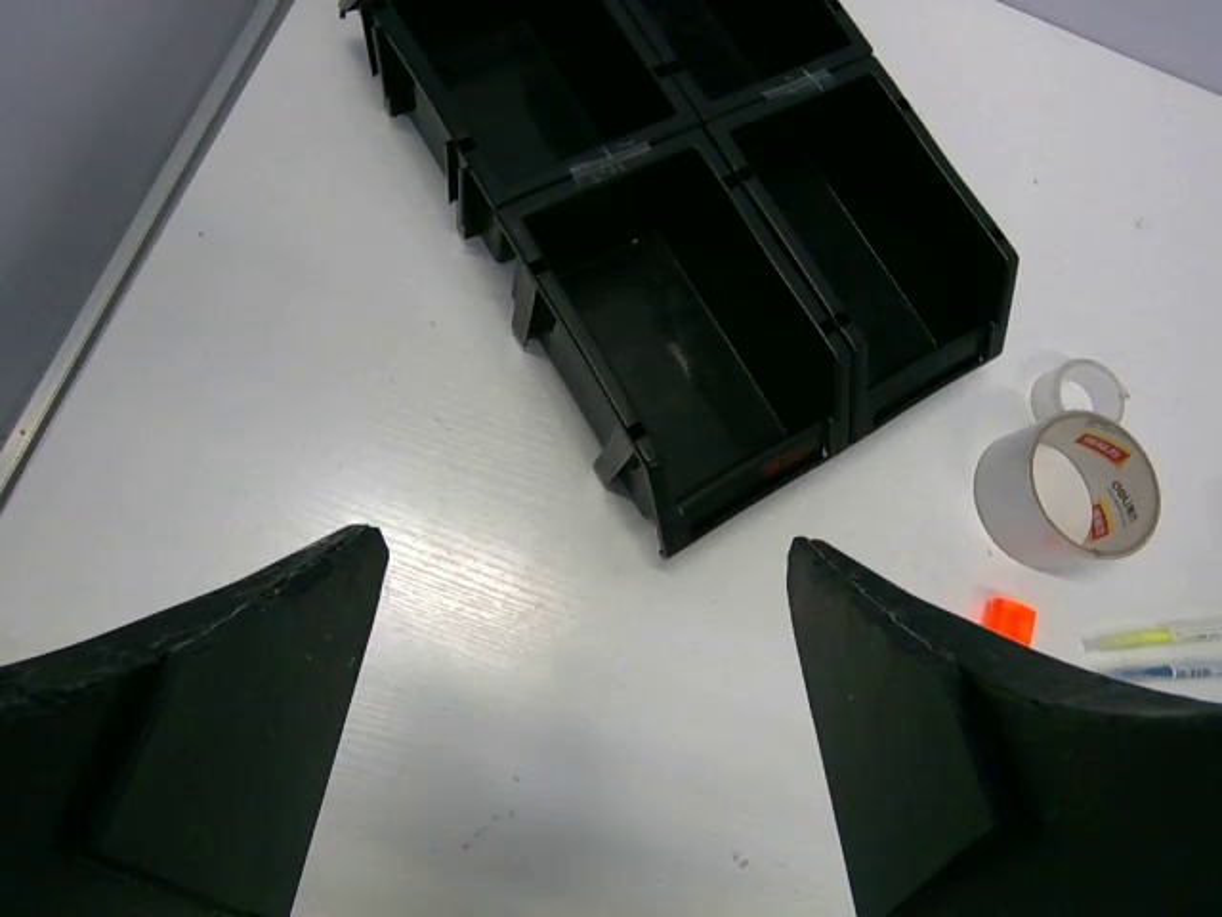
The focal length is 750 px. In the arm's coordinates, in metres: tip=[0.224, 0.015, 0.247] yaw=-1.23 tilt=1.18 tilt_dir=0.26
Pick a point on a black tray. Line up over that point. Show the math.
Black tray: pixel (884, 230)
Going straight down, the gripper lands at: (508, 633)
Gap right in the image ≈ 0.216 m
Gap up in the image ≈ 0.243 m
Image right, in the arm's axes = (cos(yaw), sin(yaw)) = (cos(-1.23), sin(-1.23)) = (0.334, -0.942)
Image up, in the arm's axes = (-sin(yaw), cos(yaw)) = (0.942, 0.334)
Move = gap right × image right + gap up × image up = 0.216 × (0.334, -0.942) + 0.243 × (0.942, 0.334) = (0.301, -0.122) m
Target = tip + move = (0.224, 0.015) + (0.301, -0.122) = (0.525, -0.107) m
Distance to move = √(0.301² + (-0.122)²) = 0.325 m
Lined up before moving (within 0.02 m)? 0.325 ≥ 0.02, so no
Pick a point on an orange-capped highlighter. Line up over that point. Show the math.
Orange-capped highlighter: pixel (1007, 616)
Going straight down, the gripper lands at: (508, 633)
Gap right in the image ≈ 0.274 m
Gap up in the image ≈ 0.013 m
Image right, in the arm's axes = (cos(yaw), sin(yaw)) = (cos(-1.23), sin(-1.23)) = (0.334, -0.942)
Image up, in the arm's axes = (-sin(yaw), cos(yaw)) = (0.942, 0.334)
Move = gap right × image right + gap up × image up = 0.274 × (0.334, -0.942) + 0.013 × (0.942, 0.334) = (0.104, -0.254) m
Target = tip + move = (0.224, 0.015) + (0.104, -0.254) = (0.328, -0.239) m
Distance to move = √(0.104² + (-0.254)²) = 0.274 m
Lined up before moving (within 0.02 m)? 0.274 ≥ 0.02, so no
